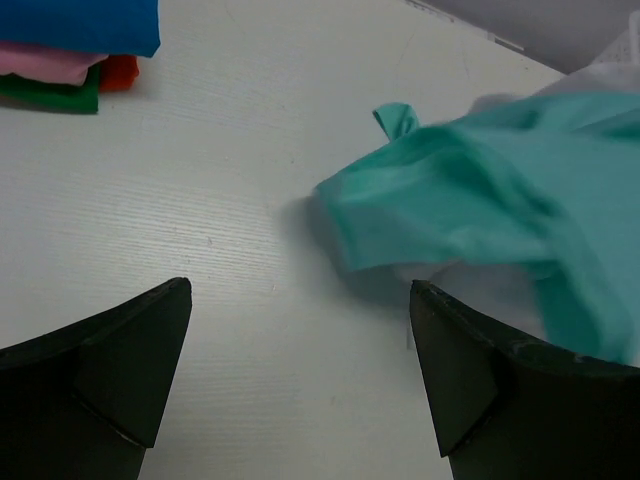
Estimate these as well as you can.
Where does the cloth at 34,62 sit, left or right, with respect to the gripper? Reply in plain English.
Relative to my fingers, the cloth at 34,62 is on my left.
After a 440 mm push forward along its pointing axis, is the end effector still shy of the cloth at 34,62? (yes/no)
No
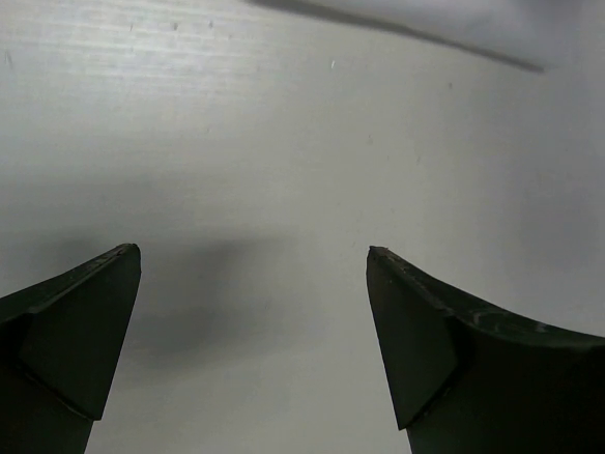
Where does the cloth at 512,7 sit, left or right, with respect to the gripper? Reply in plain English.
Relative to my fingers, the cloth at 512,7 is on my right.
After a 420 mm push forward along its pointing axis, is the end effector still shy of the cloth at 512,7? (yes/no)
No
